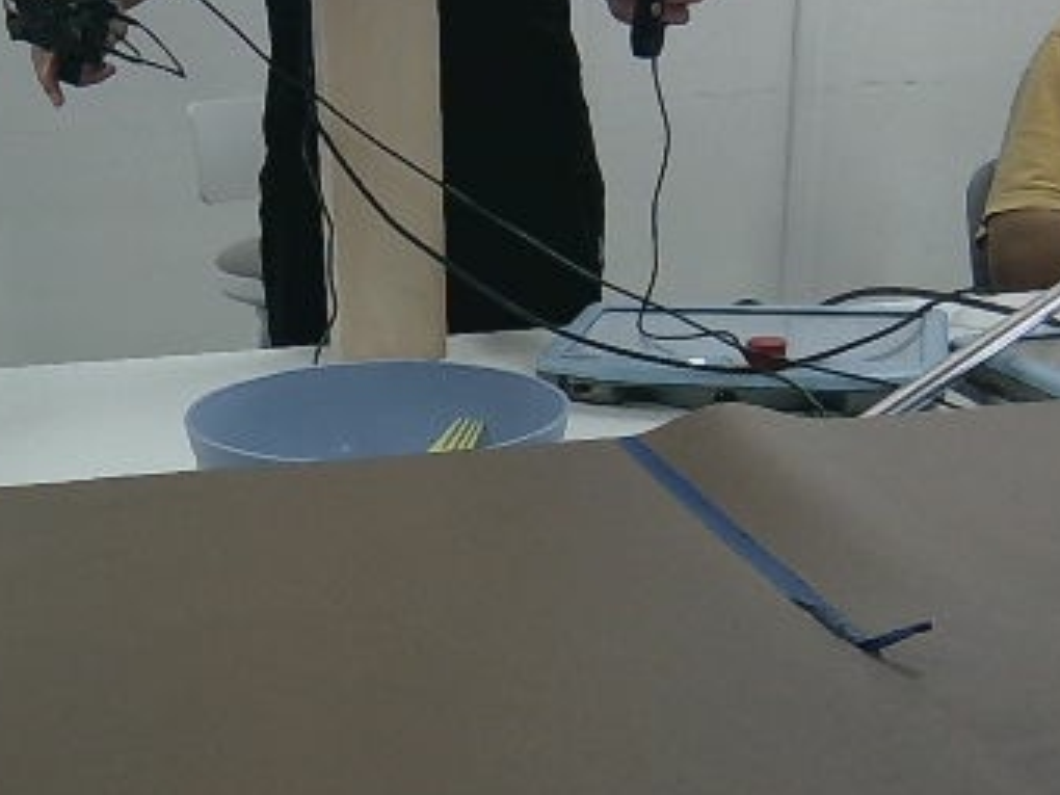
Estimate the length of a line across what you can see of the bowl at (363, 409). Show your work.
True size ≈ 19.7 cm
Edge pixels: (185, 422), (561, 395)
Size in pixels = sqrt((561 - 185)^2 + (422 - 395)^2) = 377 px
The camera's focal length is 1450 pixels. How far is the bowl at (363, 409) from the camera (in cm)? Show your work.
Depth = focal length * true size / size in pixels = 1450 * 19.7 / 377 = 75.8 cm
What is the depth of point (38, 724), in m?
0.415
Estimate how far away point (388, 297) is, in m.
1.206
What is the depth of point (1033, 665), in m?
0.425
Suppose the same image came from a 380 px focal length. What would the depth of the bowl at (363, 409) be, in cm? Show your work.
Depth = focal length * true size / size in pixels = 380 * 19.7 / 377 = 19.9 cm
